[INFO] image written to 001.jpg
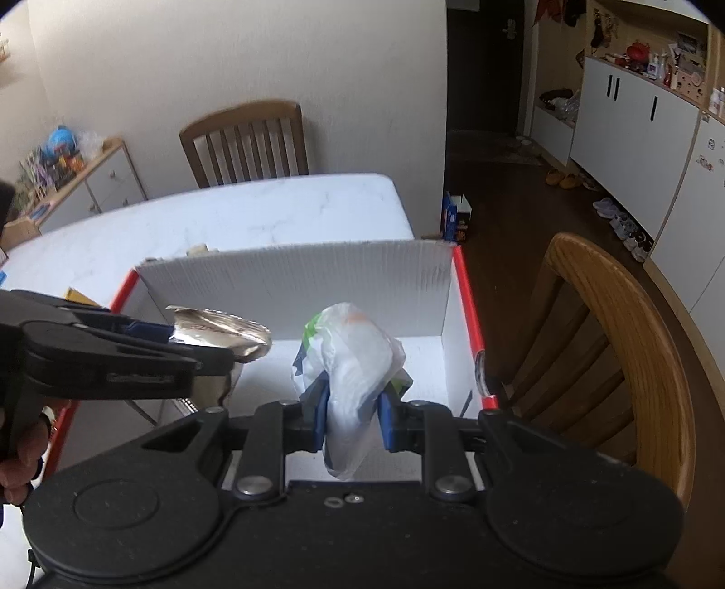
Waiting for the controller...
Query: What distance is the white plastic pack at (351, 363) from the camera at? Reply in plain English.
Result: From where the picture was taken, the white plastic pack at (351, 363) is about 12.3 cm away.
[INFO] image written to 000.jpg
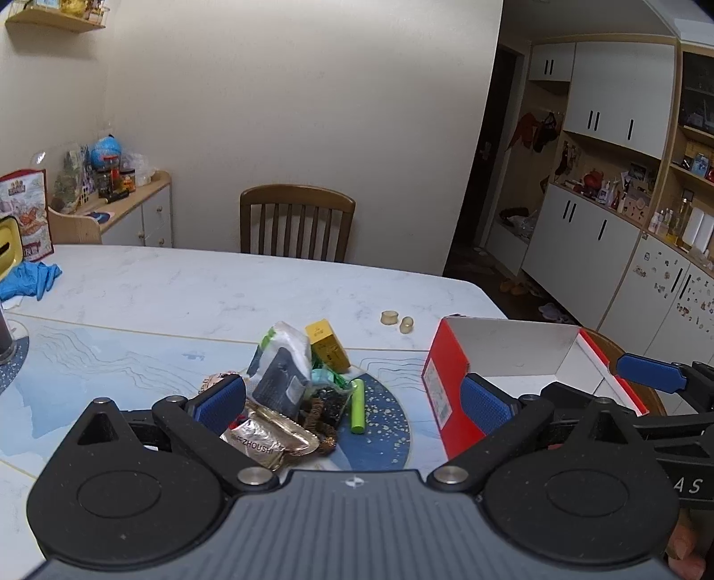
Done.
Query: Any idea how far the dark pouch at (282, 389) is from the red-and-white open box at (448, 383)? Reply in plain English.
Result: The actual distance between the dark pouch at (282, 389) and the red-and-white open box at (448, 383) is close to 20.3 cm.
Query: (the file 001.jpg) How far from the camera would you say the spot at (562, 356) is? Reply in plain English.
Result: The distance between the lens and the spot at (562, 356) is 104.6 cm.
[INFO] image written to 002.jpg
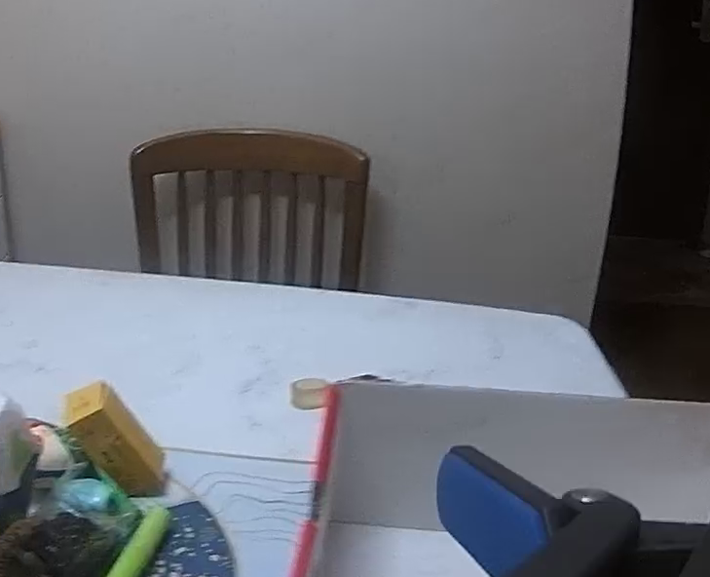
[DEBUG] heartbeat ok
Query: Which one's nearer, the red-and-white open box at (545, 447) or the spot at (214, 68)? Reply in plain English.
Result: For the red-and-white open box at (545, 447) versus the spot at (214, 68), closer to the camera is the red-and-white open box at (545, 447).
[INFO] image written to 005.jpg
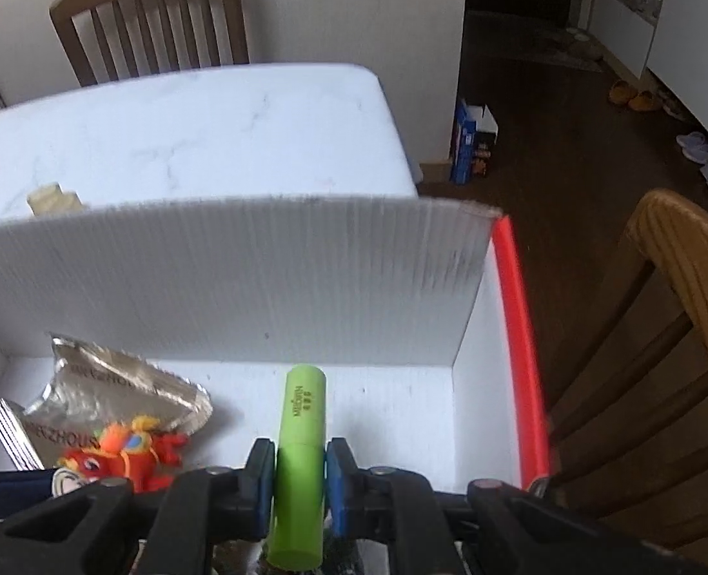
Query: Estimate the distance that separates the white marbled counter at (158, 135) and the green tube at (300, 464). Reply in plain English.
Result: Going straight from the white marbled counter at (158, 135) to the green tube at (300, 464) covers 35.9 cm.
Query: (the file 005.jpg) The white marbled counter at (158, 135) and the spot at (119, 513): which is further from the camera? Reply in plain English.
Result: Between the white marbled counter at (158, 135) and the spot at (119, 513), the more distant from the lens is the white marbled counter at (158, 135).
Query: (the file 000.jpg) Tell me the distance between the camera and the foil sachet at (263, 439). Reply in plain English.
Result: Relative to the camera, the foil sachet at (263, 439) sits at a depth of 30.9 cm.
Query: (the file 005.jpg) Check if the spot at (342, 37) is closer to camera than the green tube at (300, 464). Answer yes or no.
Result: no
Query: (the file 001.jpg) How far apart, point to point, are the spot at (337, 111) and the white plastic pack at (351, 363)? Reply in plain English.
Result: In the real scene, the spot at (337, 111) and the white plastic pack at (351, 363) are separated by 119.8 cm, point to point.
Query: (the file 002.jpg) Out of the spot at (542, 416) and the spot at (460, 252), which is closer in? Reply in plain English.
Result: Between the spot at (460, 252) and the spot at (542, 416), the nearer to the camera turns out to be the spot at (542, 416).
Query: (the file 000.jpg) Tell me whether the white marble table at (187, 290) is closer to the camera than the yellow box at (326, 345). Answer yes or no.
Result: no
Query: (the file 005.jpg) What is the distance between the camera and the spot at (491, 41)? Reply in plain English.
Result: The spot at (491, 41) has a depth from the camera of 215.7 cm.
